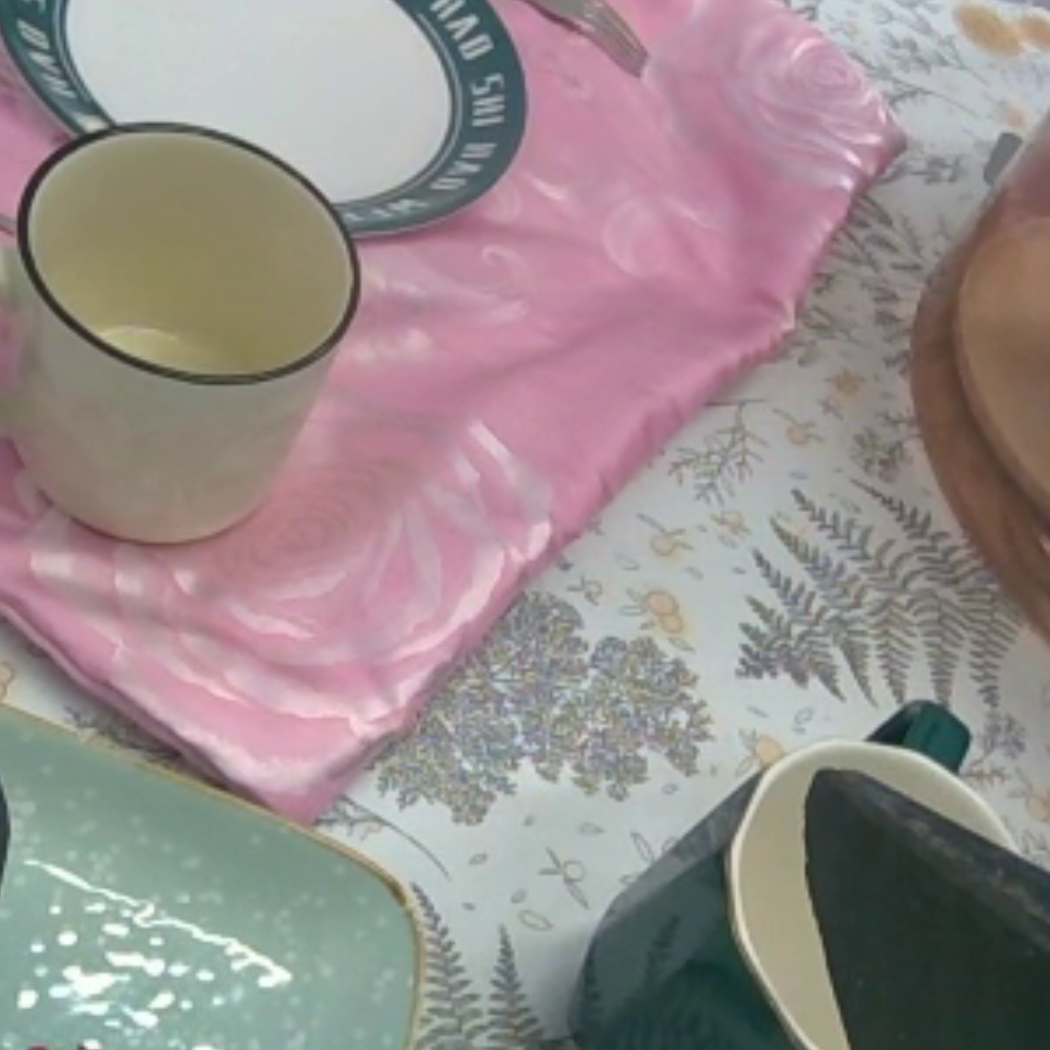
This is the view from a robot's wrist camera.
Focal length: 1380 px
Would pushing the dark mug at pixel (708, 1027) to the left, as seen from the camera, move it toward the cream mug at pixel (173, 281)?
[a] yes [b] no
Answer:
[a] yes
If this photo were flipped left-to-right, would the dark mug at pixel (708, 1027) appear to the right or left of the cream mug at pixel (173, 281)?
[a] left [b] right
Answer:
[a] left
